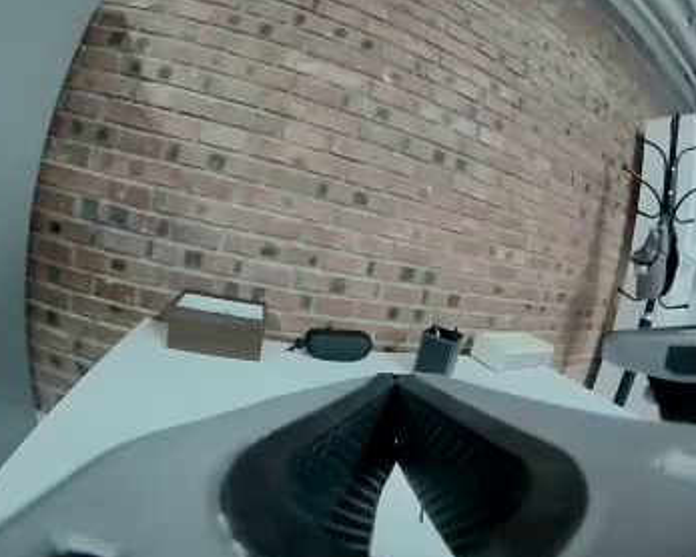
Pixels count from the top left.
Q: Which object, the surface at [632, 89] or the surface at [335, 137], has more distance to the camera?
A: The surface at [632, 89].
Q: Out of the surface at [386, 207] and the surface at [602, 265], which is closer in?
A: The surface at [386, 207].
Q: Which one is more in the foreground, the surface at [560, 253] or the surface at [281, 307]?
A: The surface at [281, 307].
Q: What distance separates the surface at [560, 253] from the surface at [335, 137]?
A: Approximately 95.0 cm.
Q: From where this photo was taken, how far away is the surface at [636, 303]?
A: Approximately 101.0 cm.
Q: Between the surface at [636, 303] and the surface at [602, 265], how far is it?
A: Approximately 23.8 cm.
